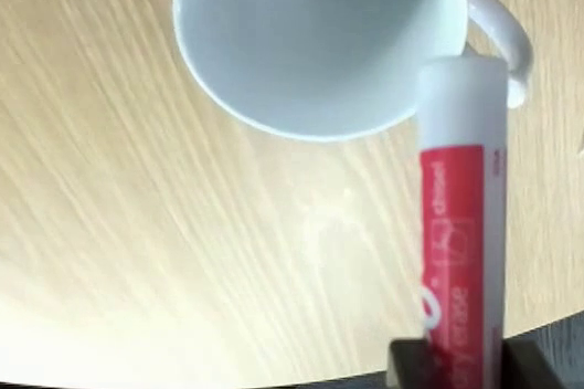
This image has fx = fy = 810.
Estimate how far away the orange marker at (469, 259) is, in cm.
16.0
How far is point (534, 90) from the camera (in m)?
0.381
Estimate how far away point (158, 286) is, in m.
0.490
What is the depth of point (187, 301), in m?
0.503
